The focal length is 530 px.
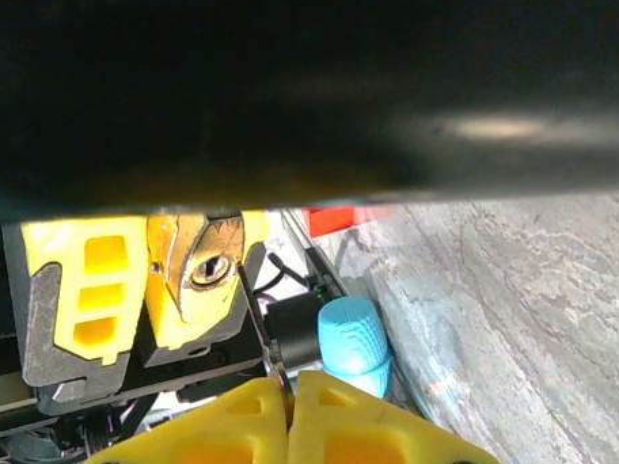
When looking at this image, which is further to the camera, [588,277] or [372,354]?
[372,354]

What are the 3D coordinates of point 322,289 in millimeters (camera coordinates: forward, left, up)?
(496, -11, -53)

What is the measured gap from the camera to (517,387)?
19.1cm

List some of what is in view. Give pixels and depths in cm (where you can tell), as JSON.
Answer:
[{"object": "thin key", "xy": [277, 354]}, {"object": "brass padlock", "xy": [201, 263], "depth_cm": 10.2}]

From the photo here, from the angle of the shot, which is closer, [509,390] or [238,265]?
[238,265]

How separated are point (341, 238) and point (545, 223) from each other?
0.270 metres

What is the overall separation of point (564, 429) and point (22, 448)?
0.196 m

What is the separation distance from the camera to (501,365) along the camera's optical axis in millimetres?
199

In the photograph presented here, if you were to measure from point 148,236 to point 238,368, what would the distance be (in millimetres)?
81

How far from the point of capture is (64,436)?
0.182 meters

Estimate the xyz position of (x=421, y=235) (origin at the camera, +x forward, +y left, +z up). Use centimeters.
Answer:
(24.0, -5.0, -0.1)

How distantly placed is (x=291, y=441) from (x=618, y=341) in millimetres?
97

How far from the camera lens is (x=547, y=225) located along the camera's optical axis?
0.144 meters

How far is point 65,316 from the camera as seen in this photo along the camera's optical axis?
0.117 m

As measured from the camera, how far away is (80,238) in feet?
0.348

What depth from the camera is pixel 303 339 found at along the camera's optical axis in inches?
18.17

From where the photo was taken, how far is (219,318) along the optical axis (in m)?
0.146

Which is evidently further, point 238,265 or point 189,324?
point 189,324
